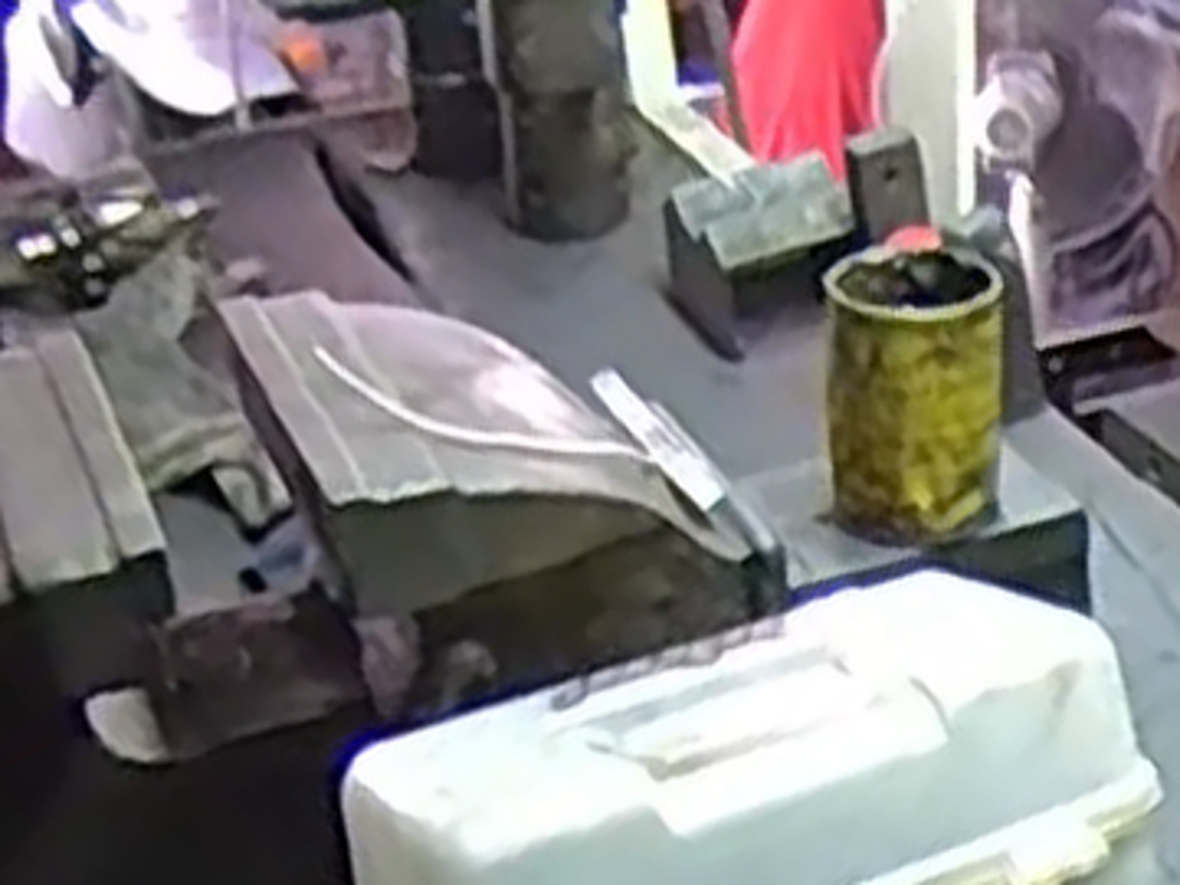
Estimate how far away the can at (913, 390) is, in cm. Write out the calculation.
Opposite edges: (913, 231), (913, 546)
True size ≈ 14.1 cm
Apparent size = 546 − 231 = 315 px
Focal length ≈ 2310 px
Distance from the camera = focal length × true size ÷ apparent size = 2310 × 14.1 ÷ 315 = 103.4 cm
